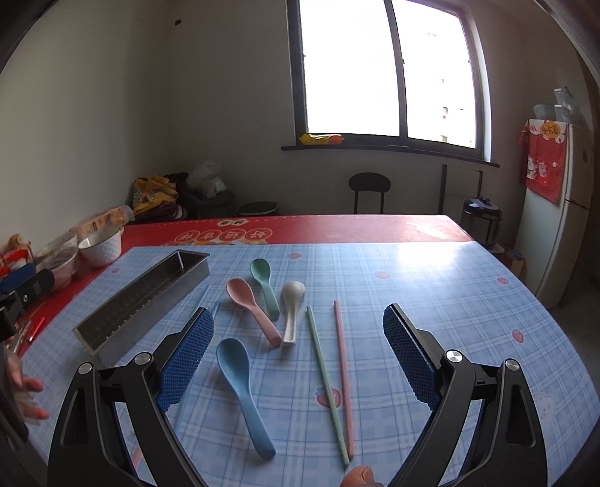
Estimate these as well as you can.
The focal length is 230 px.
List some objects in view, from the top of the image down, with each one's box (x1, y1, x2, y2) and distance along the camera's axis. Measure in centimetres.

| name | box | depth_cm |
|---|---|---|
| black chair | [348, 172, 391, 214] | 123.3 |
| black chair | [237, 202, 279, 217] | 129.4 |
| white bowl | [78, 226, 122, 267] | 45.2 |
| gray metal tray | [73, 250, 210, 367] | 27.7 |
| green spoon | [250, 258, 280, 321] | 41.3 |
| pink spoon | [226, 278, 282, 348] | 35.4 |
| white spoon | [282, 281, 305, 344] | 34.3 |
| pink chopstick | [334, 300, 354, 461] | 16.9 |
| blue spoon | [216, 338, 276, 460] | 23.7 |

